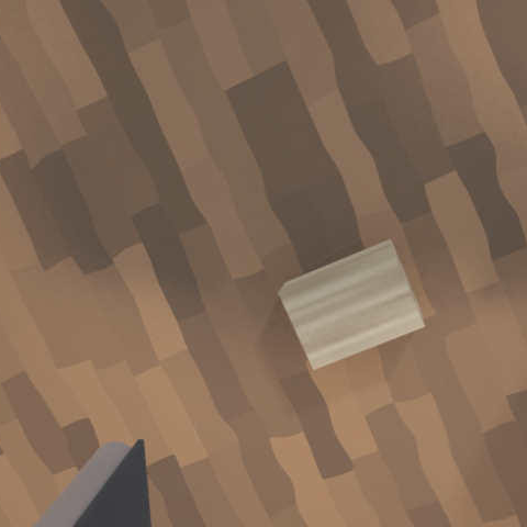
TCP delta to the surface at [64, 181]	108 millimeters to the left, 44 millimeters up and 125 millimeters forward
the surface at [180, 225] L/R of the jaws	left
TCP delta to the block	4 millimeters to the left, 4 millimeters up and 104 millimeters forward
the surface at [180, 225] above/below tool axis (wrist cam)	28 millimeters up
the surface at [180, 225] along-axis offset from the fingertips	123 millimeters
